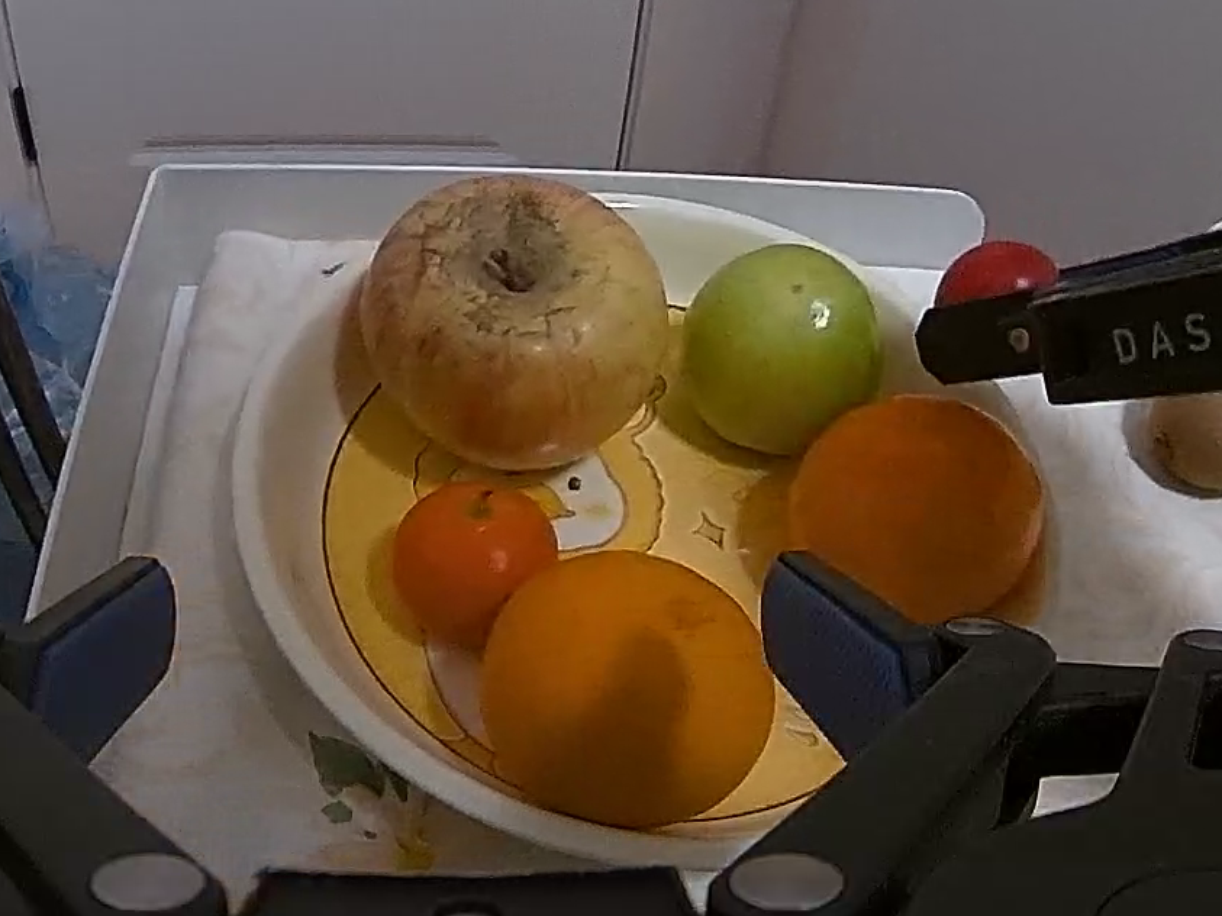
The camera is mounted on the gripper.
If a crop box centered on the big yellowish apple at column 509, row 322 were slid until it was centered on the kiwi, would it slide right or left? Right
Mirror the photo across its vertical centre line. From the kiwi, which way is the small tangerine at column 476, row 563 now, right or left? Right
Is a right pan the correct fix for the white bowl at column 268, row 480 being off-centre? No
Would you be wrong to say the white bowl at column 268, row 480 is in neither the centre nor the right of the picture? No
